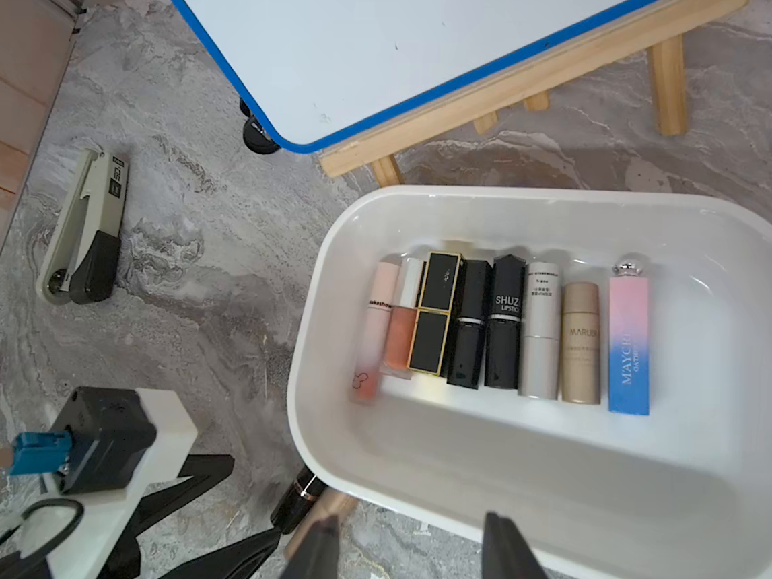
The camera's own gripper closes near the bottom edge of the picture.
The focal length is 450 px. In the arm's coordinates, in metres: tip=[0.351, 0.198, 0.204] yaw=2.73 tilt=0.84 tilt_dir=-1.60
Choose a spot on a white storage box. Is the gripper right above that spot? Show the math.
White storage box: pixel (663, 503)
Spot straight below the gripper: (551, 481)
Gap right in the image ≈ 0.056 m
Gap up in the image ≈ -0.007 m
Image right, in the arm's axes = (cos(yaw), sin(yaw)) = (cos(2.73), sin(2.73)) = (-0.916, 0.400)
Image up, in the arm's axes = (-sin(yaw), cos(yaw)) = (-0.400, -0.916)
Move = gap right · image right + gap up · image up = 0.056 · (-0.916, 0.400) + (-0.007) · (-0.400, -0.916) = (-0.048, 0.029) m
New position = tip + move = (0.351, 0.198) + (-0.048, 0.029) = (0.303, 0.227) m
Length of the move = √((-0.048)² + 0.029²) = 0.056 m
Lined up (within 0.02 m)? 0.056 ≥ 0.02, so no
